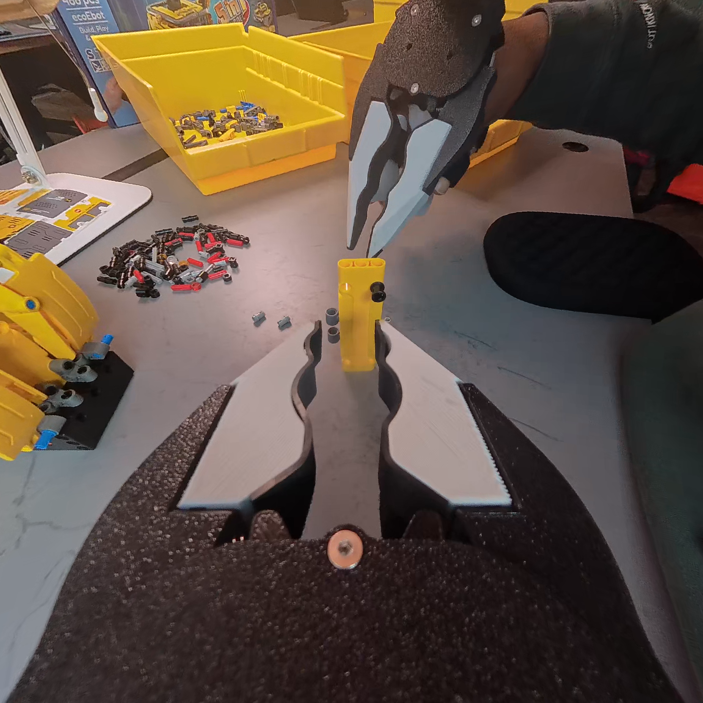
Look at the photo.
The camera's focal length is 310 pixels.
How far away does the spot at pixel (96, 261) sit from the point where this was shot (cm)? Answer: 29.3 centimetres
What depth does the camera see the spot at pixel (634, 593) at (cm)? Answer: 14.1 centimetres
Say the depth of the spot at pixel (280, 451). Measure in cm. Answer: 7.4 centimetres
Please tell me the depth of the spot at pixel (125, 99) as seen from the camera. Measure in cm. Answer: 48.2 centimetres
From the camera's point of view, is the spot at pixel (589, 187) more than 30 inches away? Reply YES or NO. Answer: NO
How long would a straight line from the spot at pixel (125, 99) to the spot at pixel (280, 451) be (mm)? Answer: 668 millimetres
